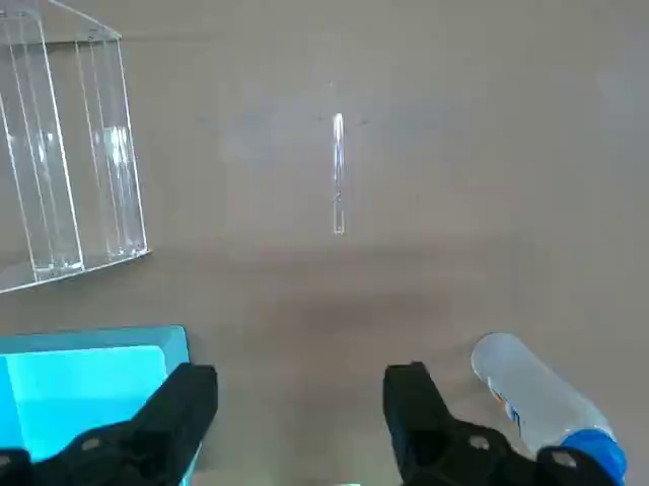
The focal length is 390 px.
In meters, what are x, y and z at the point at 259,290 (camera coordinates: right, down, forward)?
(-0.107, 0.067, 0.616)

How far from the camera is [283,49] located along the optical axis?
0.554m

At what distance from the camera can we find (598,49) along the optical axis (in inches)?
21.60

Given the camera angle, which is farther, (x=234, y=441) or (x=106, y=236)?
(x=234, y=441)

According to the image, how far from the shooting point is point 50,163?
584mm

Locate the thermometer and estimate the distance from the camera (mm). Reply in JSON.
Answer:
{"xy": [339, 174], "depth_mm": 584}

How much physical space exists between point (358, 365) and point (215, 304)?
0.250 m

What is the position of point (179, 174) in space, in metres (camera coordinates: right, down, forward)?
(-0.221, -0.109, 0.587)

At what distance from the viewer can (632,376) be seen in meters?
0.635

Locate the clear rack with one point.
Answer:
[70, 152]

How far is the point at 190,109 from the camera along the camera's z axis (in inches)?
22.43

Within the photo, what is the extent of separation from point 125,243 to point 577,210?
69.4 cm

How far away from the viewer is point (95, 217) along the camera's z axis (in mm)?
599

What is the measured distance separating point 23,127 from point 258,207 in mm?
364

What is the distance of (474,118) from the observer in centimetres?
56.7

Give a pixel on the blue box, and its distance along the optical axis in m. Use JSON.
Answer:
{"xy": [90, 385], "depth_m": 0.614}

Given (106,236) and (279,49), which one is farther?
(106,236)

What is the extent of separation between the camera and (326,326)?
62.6cm

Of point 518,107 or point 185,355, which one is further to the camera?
point 185,355

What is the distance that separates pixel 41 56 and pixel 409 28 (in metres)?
0.527
